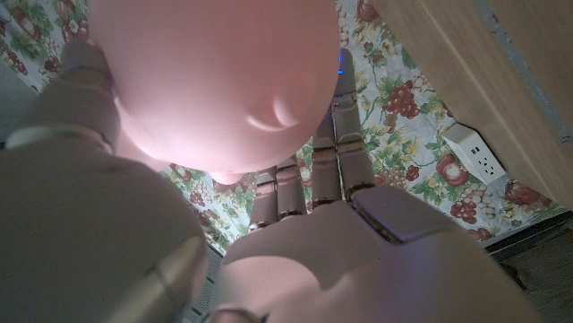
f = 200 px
The camera sees the point at [483, 161] at a depth of 483 mm.
The depth of the point at [207, 181] is 672 mm.
The point at [397, 84] has a depth from the camera of 504 mm.
The point at [468, 92] is at a depth of 379 mm.
Between the point at [439, 19] and the point at [373, 47], the nearer to the camera turns out to be the point at [439, 19].
In this image, the depth of the point at [446, 100] is roughly 482 mm.
